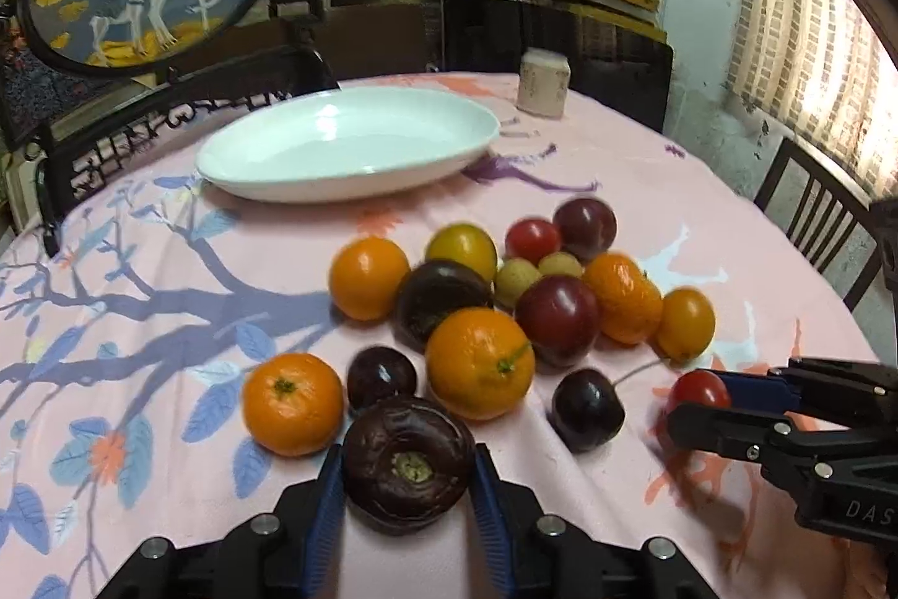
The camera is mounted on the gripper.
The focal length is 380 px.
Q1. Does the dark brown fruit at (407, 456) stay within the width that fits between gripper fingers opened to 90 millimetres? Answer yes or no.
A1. yes

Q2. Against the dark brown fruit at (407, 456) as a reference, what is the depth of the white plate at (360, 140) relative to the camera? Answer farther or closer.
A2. farther

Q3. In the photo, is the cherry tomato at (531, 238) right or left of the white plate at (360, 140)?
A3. right

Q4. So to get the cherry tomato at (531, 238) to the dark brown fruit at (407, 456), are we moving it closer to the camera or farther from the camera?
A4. closer

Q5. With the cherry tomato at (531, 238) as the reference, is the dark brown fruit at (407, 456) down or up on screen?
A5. down

